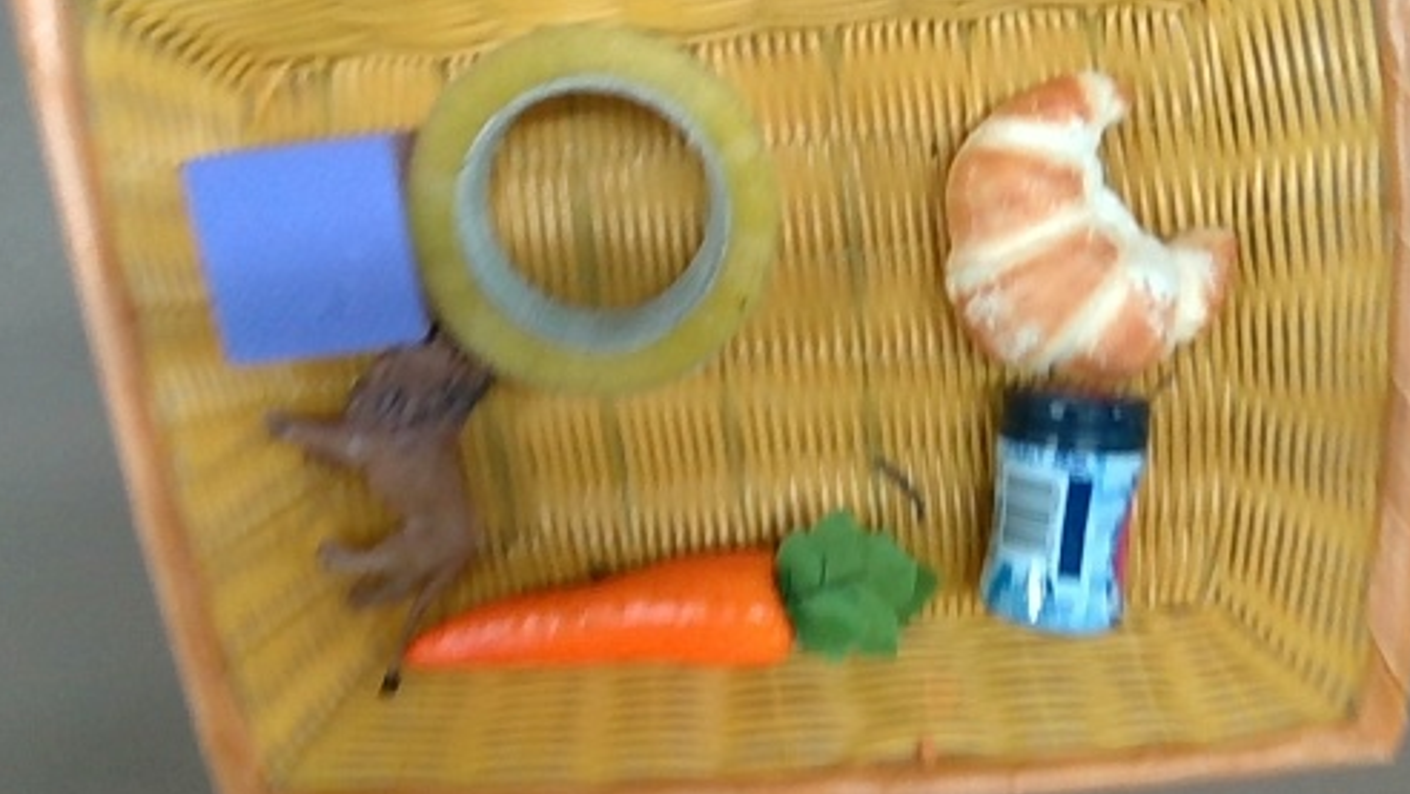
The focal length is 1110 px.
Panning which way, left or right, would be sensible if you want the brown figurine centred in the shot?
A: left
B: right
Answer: A: left
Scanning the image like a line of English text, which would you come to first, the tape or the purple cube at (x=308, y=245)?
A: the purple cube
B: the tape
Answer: A: the purple cube
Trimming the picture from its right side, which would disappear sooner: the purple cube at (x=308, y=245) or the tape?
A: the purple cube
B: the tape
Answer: B: the tape
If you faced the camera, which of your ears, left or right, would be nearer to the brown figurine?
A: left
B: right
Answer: B: right
